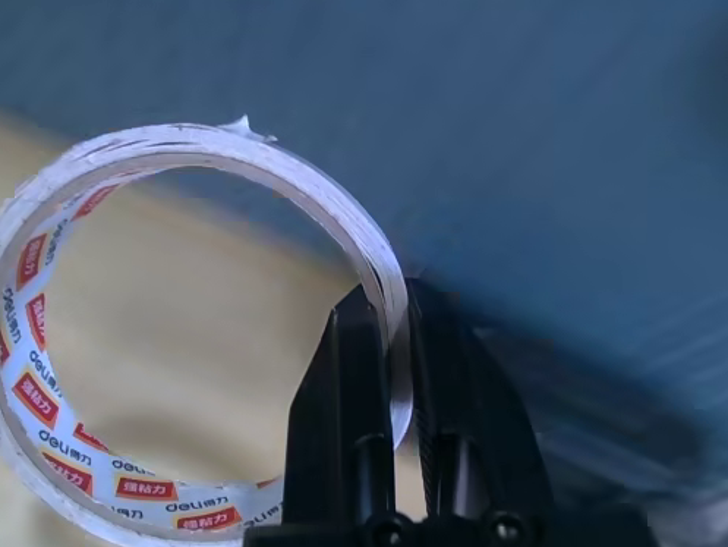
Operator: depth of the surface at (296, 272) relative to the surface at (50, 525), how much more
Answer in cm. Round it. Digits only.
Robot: 9
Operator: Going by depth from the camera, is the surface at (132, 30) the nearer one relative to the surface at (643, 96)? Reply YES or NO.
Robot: NO
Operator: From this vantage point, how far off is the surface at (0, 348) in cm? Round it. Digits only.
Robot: 13
